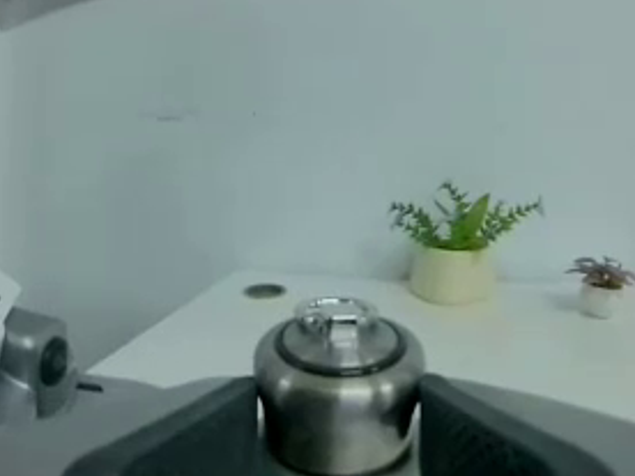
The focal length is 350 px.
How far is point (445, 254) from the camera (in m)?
0.470
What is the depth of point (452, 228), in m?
0.499
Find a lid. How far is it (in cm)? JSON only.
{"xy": [334, 336], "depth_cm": 10.7}
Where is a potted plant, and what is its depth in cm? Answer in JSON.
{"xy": [606, 279], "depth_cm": 38.9}
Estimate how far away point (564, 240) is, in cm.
55.7
